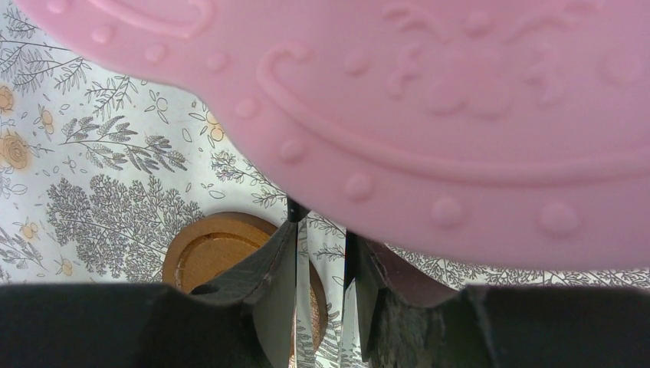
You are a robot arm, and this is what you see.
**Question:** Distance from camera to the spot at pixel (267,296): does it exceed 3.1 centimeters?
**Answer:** Yes.

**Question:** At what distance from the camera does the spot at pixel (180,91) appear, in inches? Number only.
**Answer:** 7.5

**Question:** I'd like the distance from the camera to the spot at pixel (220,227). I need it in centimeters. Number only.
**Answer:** 18.8

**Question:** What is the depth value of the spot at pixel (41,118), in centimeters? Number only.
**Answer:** 23.4

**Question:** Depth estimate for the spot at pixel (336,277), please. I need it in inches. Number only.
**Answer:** 7.2

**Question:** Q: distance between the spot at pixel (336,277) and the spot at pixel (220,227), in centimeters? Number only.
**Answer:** 7.2

